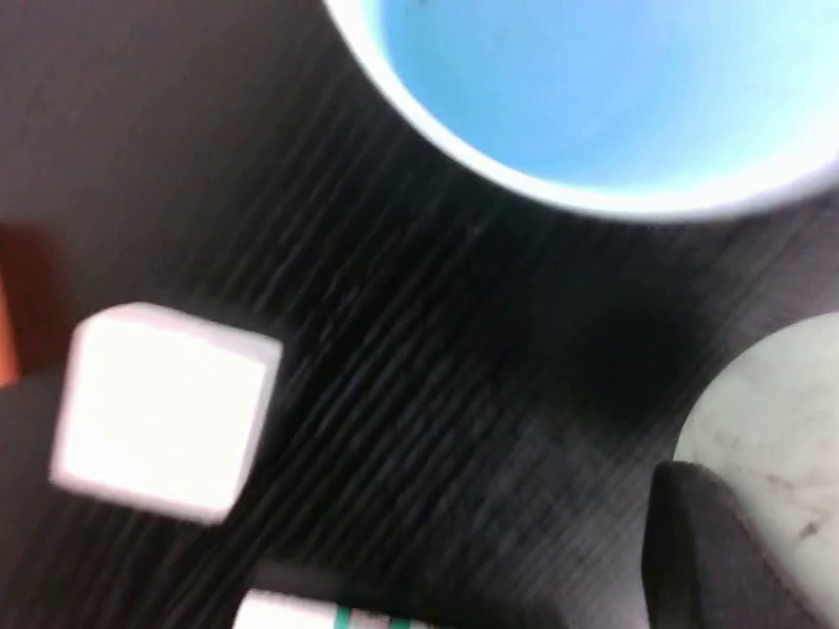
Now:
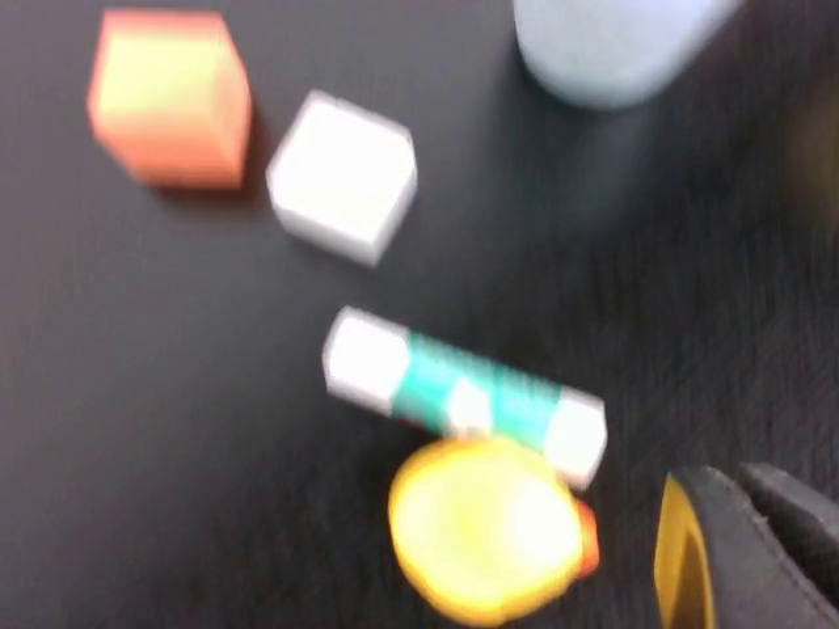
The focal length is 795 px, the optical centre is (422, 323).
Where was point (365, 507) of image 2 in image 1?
out of view
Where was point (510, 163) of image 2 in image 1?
[427, 341]
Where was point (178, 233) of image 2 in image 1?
out of view
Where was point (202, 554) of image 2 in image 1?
out of view
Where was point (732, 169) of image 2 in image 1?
[733, 304]
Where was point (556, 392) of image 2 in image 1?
out of view
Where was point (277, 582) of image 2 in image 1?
out of view
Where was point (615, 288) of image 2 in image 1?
[590, 507]
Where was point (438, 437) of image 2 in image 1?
out of view
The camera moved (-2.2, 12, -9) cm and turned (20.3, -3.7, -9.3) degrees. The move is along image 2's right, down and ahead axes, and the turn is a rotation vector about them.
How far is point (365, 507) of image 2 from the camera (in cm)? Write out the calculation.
Match in image 1: out of view, so can't triangulate
Depth ≈ 22.4 cm
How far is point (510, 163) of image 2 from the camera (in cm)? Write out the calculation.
Match in image 1: (427, 341)
Lens distortion: small
Corrected for the turn = (427, 341) rotated by (-20.3, 3.7, 9.3) degrees = (454, 642)
Parallax in y = 642 − 163 = 479 px
Pixels from centre = 642 − 323 = 319 px
Depth = (focal length × move down − pixels from centre × move ahead) ÷ parallax = (795 × 12 − 319 × (-9)) ÷ 479 = (9540 − (-2871)) ÷ 479 = 12411 ÷ 479 = 25.9 cm
